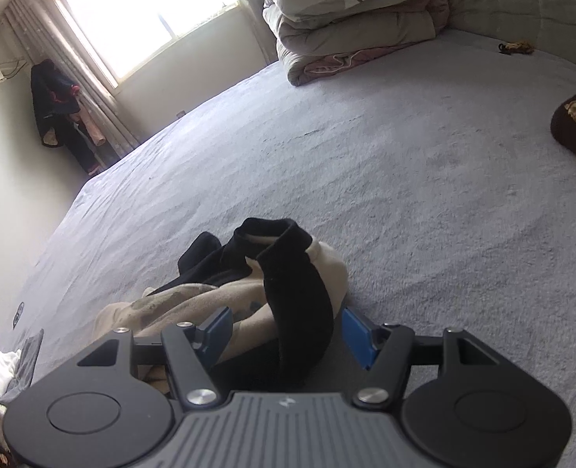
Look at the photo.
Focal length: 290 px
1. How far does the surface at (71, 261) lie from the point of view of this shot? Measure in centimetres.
about 71.7 centimetres
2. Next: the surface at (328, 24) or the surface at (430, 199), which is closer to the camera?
the surface at (430, 199)
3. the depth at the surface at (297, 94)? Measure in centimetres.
about 69.1 centimetres
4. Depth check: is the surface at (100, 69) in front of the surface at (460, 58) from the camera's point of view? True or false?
false
